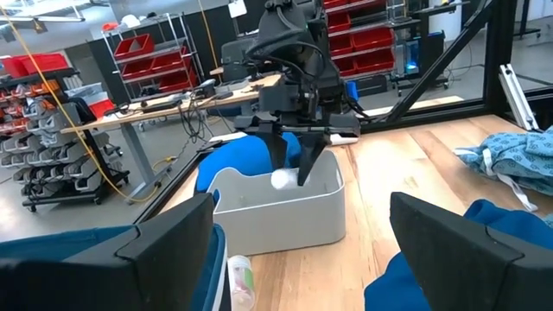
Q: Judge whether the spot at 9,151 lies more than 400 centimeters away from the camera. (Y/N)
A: N.
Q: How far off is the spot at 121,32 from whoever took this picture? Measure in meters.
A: 4.270 meters.
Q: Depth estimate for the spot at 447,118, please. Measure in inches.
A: 26.1 inches.
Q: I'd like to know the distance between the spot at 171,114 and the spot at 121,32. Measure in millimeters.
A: 3128 millimeters.
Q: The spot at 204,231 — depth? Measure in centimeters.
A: 9.5 centimeters.
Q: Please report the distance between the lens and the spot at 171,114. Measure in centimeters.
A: 212.2 centimeters.
